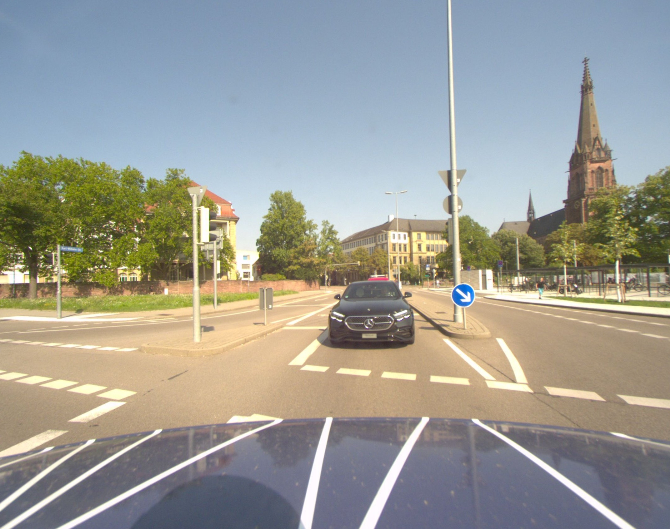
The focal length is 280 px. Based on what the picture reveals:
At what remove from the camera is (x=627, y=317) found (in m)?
11.2

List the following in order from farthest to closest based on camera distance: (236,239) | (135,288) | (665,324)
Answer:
1. (236,239)
2. (135,288)
3. (665,324)

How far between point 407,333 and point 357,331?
110 centimetres

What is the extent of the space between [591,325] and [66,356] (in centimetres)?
1456

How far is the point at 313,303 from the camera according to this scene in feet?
76.8

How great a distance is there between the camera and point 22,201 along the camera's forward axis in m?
20.5

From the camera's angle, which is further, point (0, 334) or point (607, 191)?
point (607, 191)

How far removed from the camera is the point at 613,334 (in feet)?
24.8

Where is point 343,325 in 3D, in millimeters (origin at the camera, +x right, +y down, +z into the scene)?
(177, 1393, 6435)

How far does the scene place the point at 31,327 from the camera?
11.5 meters

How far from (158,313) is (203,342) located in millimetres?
11437

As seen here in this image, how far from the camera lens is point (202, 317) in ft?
49.6

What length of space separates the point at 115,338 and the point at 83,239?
41.1m

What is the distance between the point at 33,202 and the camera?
2110 cm

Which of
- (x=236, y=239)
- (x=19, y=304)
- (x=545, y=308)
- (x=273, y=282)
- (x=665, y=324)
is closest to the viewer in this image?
(x=665, y=324)

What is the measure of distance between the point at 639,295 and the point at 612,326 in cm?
2156

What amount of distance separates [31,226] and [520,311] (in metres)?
34.0

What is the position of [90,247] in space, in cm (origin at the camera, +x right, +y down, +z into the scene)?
(-3353, -228, 3835)

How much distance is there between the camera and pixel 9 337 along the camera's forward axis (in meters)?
9.11

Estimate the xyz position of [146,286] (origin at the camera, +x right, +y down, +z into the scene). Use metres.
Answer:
(-27.61, 3.22, 40.77)

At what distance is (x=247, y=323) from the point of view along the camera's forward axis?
12.1m

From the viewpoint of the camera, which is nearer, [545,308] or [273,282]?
[545,308]

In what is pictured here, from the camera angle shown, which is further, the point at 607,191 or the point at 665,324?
the point at 607,191
